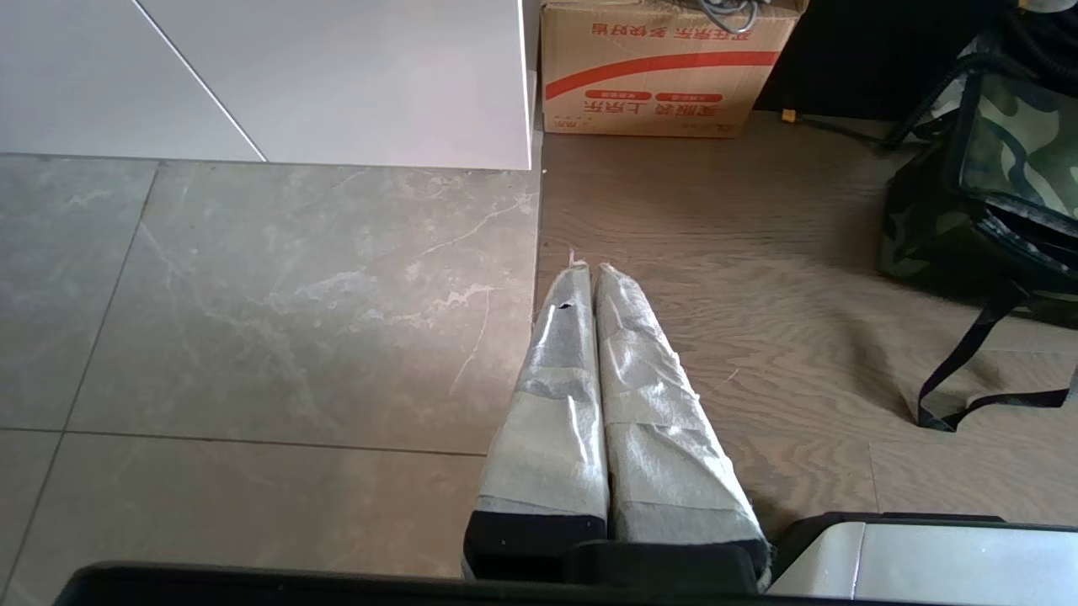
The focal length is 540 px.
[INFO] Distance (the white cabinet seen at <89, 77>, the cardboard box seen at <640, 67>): 64.5 cm.
